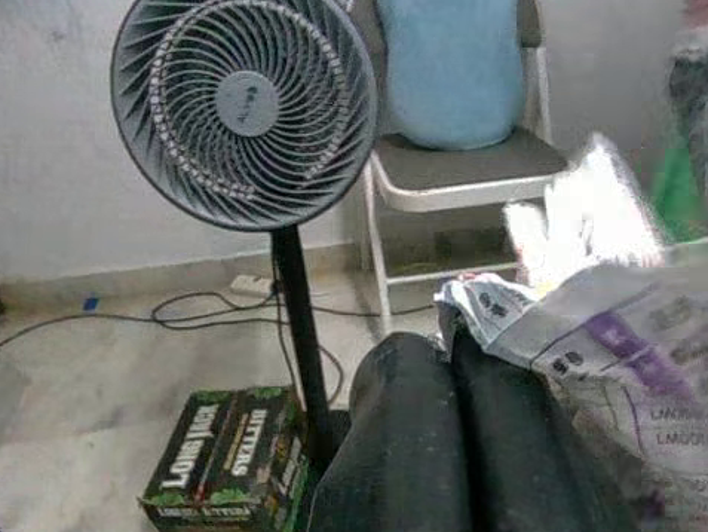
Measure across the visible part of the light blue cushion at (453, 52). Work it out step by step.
True size ≈ 26.7 cm
Edges: (385, 56), (520, 50)
Apparent size = sqrt((520 - 385)^2 + (56 - 50)^2) = 135 px
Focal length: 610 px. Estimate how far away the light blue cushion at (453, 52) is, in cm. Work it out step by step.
Depth = focal length * true size / apparent size = 610 * 26.7 / 135 = 120.6 cm
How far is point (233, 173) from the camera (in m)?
0.602
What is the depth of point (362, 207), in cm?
145.1
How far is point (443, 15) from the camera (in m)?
1.132
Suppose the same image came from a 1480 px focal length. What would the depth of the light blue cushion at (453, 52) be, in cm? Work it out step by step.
Depth = focal length * true size / apparent size = 1480 * 26.7 / 135 = 292.7 cm
